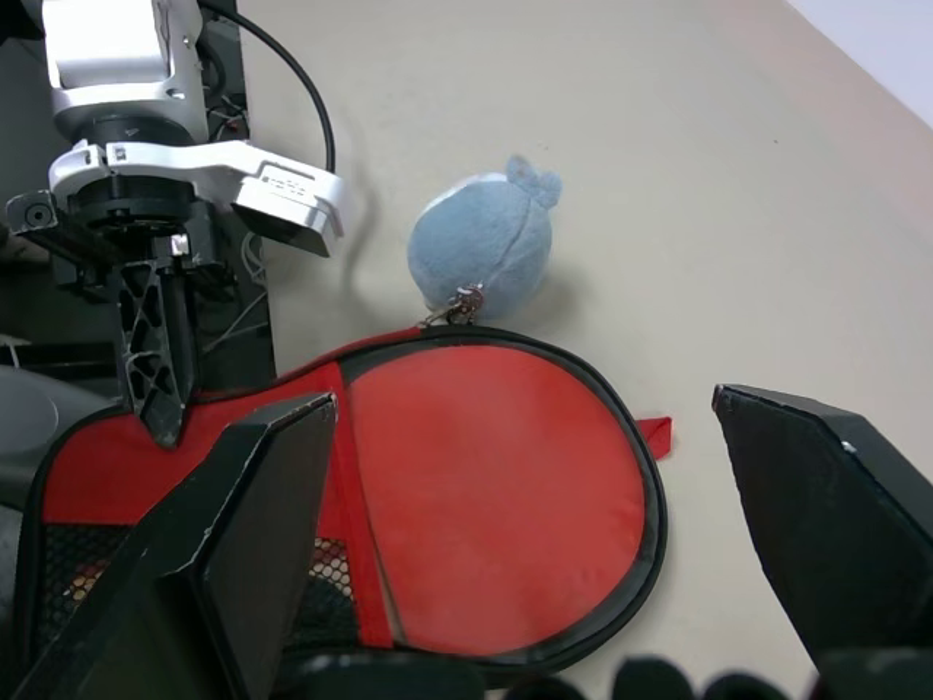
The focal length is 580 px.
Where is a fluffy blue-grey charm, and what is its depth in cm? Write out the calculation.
Position in the image: (481, 236)
Edge pixels: (417, 222), (550, 247)
Size in pixels = √((550 - 417)² + (247 - 222)²) = 135 px
True size ≈ 7.2 cm
Depth = focal length · true size / size in pixels = 580 · 7.2 / 135 = 30.9 cm
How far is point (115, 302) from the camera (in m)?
0.242
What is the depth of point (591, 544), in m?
0.265
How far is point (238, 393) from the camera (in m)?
0.256
